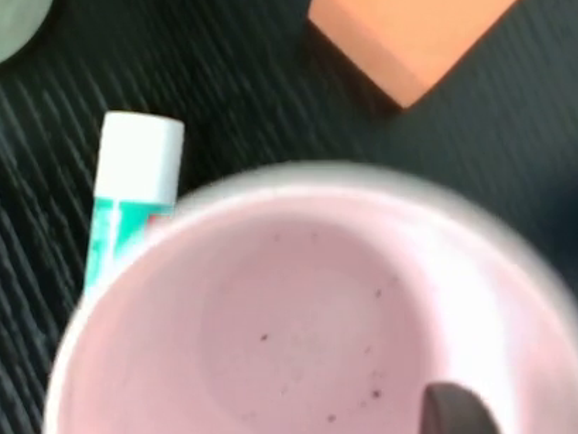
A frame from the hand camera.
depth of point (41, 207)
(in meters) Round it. Looking through the camera, point (41, 207) is about 0.23m away.
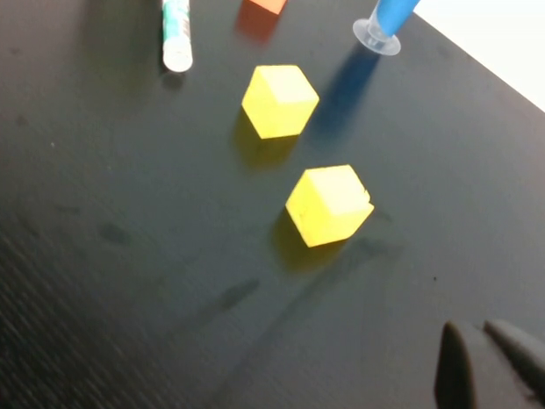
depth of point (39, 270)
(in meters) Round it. Looking through the camera, point (39, 270) is about 0.27m away.
